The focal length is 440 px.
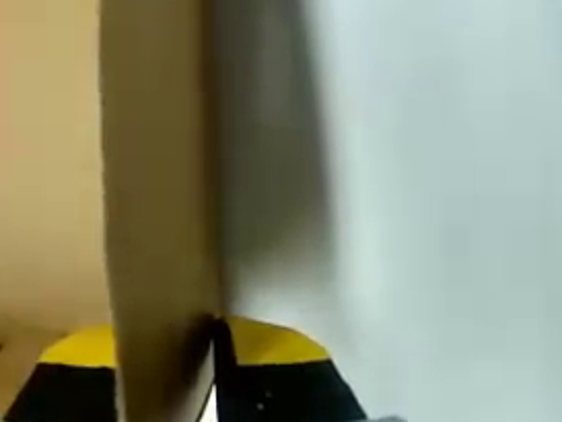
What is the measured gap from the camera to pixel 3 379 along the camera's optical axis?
0.109 m

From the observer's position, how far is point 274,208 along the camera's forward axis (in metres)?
0.143

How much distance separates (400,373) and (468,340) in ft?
0.089

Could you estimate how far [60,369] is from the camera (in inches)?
3.10

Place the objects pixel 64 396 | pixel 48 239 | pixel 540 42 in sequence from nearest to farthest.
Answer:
pixel 64 396
pixel 540 42
pixel 48 239

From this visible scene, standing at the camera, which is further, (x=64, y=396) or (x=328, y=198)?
(x=328, y=198)

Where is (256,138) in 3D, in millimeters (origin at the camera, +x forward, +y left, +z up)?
(141, 8, 23)

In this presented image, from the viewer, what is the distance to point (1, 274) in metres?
0.154

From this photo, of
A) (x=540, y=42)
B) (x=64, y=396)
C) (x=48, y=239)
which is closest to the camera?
(x=64, y=396)

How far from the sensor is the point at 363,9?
13.2cm

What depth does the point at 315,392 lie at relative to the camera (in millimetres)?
79

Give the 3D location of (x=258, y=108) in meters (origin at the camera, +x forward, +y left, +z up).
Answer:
(0.139, 0.007, 0.033)

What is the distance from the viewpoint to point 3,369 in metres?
0.116

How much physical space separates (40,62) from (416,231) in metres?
0.150

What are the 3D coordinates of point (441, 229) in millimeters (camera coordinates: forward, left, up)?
(141, -55, -8)

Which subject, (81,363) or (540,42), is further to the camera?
(540,42)

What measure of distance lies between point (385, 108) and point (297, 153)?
0.107ft

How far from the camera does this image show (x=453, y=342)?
147mm

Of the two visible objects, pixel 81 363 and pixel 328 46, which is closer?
pixel 81 363

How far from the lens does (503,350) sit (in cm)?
14.6

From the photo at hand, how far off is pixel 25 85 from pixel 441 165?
15.5 centimetres

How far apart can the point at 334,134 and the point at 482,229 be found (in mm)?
62

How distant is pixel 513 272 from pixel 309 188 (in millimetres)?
83
